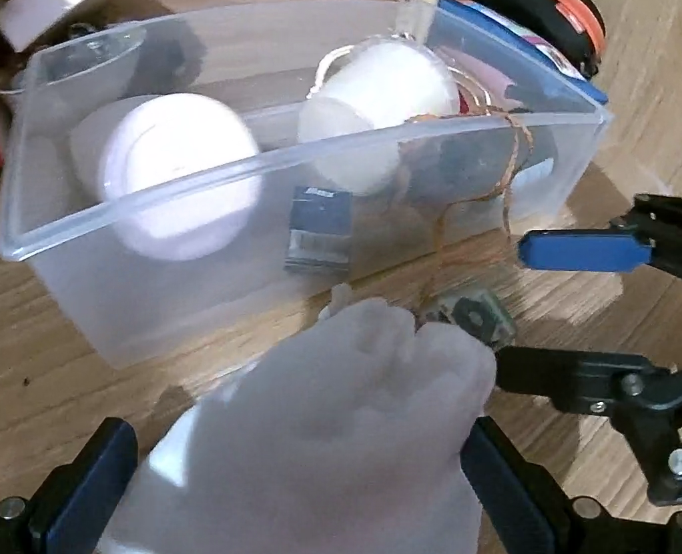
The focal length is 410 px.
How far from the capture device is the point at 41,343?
12.9 centimetres

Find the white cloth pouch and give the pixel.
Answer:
[319,449]

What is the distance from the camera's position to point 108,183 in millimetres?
123

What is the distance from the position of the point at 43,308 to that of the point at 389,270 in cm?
15.0

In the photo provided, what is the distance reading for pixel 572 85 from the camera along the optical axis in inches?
7.19

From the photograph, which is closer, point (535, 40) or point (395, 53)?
point (395, 53)

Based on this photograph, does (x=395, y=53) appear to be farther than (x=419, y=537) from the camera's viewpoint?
Yes

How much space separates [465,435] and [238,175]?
0.085 meters

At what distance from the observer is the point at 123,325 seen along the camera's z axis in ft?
0.372

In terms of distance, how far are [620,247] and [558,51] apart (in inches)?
11.06

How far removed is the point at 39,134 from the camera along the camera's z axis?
0.120 metres

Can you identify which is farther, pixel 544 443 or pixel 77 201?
pixel 77 201

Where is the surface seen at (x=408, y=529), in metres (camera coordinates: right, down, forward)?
(0.020, 0.068, 0.096)

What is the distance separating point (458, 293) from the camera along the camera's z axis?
0.514 ft

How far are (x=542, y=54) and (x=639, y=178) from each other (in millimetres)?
150

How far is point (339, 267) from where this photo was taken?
0.512 feet

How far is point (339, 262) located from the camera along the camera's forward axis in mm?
153

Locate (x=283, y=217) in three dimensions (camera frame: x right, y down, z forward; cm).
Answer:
(-1.6, -1.7, 11.5)
